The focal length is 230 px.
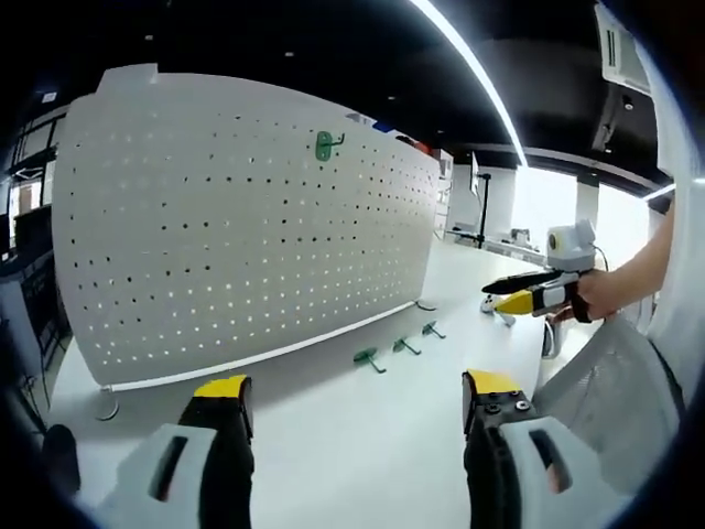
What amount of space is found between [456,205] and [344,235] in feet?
17.252

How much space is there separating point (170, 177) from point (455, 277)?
3.080ft

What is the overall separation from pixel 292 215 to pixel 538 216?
567.6 cm

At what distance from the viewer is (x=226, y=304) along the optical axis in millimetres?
264

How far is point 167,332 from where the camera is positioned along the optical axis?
21.1 cm

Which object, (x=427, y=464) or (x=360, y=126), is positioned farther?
(x=360, y=126)

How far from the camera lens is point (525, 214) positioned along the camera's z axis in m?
4.142

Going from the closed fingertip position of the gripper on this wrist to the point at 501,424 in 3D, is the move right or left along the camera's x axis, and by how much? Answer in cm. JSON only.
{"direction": "right", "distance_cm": 5.4}

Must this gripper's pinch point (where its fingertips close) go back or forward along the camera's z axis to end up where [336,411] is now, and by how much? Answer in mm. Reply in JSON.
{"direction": "forward", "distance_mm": 122}

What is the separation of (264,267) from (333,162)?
0.584ft

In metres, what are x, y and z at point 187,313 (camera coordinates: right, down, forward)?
(-0.206, 0.054, 0.228)

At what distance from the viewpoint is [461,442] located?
196mm

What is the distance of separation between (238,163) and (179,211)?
0.088 metres

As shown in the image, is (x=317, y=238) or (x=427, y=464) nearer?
(x=427, y=464)

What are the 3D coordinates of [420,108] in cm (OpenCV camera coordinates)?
(103.5, -257.7, 298.2)

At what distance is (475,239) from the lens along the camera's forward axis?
2.014 meters

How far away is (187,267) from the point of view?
21.8 centimetres

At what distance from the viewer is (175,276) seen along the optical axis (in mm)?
209

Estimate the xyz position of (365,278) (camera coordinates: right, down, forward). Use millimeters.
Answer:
(18, 16, 434)

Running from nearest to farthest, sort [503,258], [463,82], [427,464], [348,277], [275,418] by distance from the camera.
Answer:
[427,464] → [275,418] → [348,277] → [503,258] → [463,82]

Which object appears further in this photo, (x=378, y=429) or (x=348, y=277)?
(x=348, y=277)

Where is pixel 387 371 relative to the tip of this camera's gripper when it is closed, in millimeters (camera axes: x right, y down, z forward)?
(51, 105, 205)

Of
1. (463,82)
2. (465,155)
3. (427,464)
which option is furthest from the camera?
(465,155)

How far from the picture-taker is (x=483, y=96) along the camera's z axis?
2259 millimetres

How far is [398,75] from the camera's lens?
7.165ft

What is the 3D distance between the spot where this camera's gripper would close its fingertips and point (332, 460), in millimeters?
154

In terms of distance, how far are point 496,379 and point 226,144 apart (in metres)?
0.315
